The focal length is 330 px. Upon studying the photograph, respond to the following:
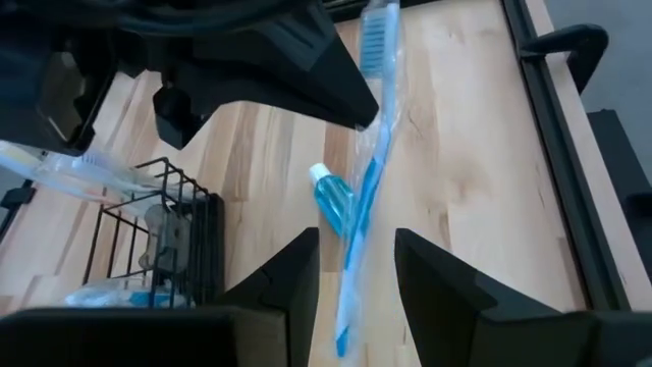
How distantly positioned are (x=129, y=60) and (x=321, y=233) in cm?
24.8

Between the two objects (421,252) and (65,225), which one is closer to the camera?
(421,252)

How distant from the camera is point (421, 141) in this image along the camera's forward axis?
367 mm

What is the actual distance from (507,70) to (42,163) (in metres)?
0.464

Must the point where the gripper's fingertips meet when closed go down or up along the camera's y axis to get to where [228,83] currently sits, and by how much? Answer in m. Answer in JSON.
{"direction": "up", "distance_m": 0.062}

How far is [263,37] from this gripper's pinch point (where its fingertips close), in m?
0.079

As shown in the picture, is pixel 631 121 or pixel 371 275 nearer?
pixel 371 275

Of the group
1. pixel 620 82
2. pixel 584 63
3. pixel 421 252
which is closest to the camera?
pixel 421 252

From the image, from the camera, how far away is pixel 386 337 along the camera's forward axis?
0.942 feet

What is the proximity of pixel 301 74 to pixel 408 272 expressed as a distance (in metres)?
0.084

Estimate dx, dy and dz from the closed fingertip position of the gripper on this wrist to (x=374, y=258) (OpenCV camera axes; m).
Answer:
(0.037, 0.053, 0.213)

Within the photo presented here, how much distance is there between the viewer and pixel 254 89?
0.142 m

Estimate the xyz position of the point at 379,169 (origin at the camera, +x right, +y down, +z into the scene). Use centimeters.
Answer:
(2.5, -0.7, 15.7)

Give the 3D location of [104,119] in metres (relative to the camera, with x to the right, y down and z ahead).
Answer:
(-0.376, -0.111, 0.557)

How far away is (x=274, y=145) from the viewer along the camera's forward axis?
42.5cm

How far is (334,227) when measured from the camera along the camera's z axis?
0.338 meters

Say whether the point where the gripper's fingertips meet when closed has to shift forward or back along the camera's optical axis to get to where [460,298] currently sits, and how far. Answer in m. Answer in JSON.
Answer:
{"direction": "back", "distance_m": 0.046}

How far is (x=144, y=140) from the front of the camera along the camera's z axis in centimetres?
50.5

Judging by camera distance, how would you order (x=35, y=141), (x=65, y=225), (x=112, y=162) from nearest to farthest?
(x=35, y=141) < (x=112, y=162) < (x=65, y=225)

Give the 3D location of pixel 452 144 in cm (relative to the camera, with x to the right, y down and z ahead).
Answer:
(13.6, -4.3, 35.4)

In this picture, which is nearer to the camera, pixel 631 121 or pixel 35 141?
pixel 35 141

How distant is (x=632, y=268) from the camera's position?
0.252m

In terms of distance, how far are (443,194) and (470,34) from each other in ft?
0.750

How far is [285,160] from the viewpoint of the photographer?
40.9 cm

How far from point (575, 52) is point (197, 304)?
472 millimetres

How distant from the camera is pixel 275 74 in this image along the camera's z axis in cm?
13.2

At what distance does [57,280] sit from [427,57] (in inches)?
21.89
